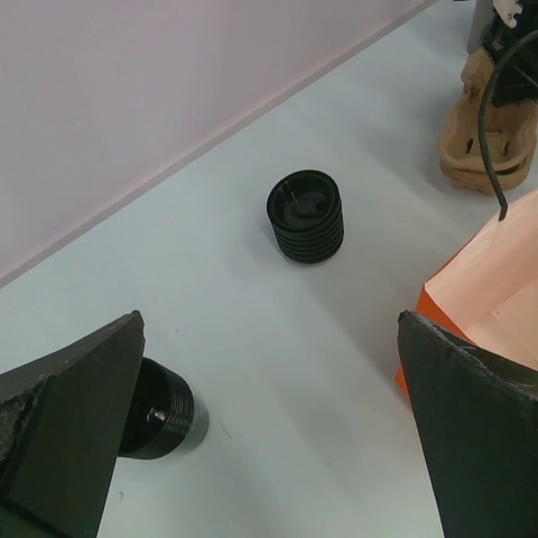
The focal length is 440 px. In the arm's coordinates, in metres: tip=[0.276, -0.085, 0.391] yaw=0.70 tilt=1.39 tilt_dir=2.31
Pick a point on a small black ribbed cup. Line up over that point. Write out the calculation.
Small black ribbed cup: at (304, 202)
Going straight down, the gripper lands at: (347, 452)
Error right in the image ≈ -0.024 m
Error up in the image ≈ 0.284 m
Image right, in the arm's axes = (cos(yaw), sin(yaw)) = (cos(0.70), sin(0.70)) = (0.765, 0.644)
Image up, in the arm's axes = (-sin(yaw), cos(yaw)) = (-0.644, 0.765)
Move = error right × image right + error up × image up = -0.024 × (0.765, 0.644) + 0.284 × (-0.644, 0.765) = (-0.201, 0.202) m
Target = tip + move = (0.276, -0.085) + (-0.201, 0.202) = (0.075, 0.117) m
Length of the move = √((-0.201)² + 0.202²) = 0.285 m
Lined up before moving (within 0.02 m)? 0.285 ≥ 0.02, so no
